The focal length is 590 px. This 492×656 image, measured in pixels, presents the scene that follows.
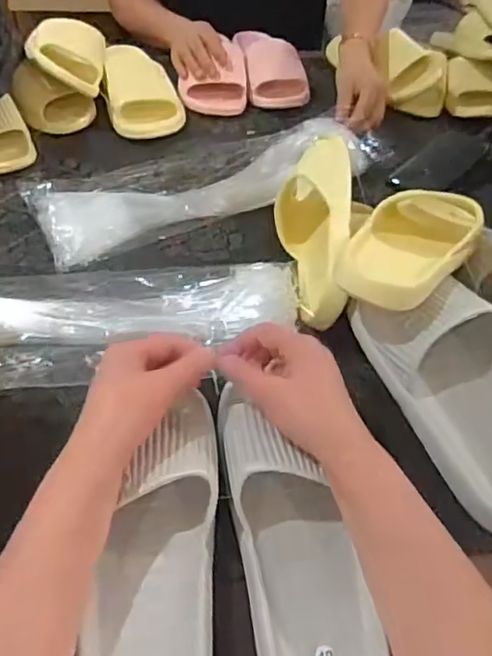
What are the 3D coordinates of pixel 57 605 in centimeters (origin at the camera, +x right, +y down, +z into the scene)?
(-11.5, 16.9, 37.6)

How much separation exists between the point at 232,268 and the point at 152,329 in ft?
0.354

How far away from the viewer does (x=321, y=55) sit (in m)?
1.053

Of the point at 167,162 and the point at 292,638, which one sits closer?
the point at 292,638

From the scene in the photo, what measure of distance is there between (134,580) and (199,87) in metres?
0.708

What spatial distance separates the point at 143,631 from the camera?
40.8cm

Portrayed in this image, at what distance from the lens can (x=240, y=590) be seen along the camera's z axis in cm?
43.1

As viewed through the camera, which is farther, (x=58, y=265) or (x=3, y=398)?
(x=58, y=265)

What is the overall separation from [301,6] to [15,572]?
1.021 meters

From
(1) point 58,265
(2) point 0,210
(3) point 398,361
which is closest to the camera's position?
(3) point 398,361

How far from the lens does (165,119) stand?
828 mm

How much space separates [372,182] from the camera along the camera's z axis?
0.779m

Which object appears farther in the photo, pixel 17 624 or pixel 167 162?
pixel 167 162

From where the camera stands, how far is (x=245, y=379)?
1.535ft

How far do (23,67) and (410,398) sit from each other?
2.207ft

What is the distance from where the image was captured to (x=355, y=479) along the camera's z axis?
42.5cm

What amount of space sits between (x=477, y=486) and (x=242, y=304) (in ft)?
0.824

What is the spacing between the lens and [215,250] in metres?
0.677

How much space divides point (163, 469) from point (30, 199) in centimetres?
39.7

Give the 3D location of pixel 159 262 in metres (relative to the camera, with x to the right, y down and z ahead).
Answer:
(-0.097, -0.075, 0.660)

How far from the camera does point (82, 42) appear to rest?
82.5cm

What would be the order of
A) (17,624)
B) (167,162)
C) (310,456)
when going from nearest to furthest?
(17,624)
(310,456)
(167,162)

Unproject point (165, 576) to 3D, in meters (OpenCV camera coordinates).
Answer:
(-0.056, 0.172, 0.428)
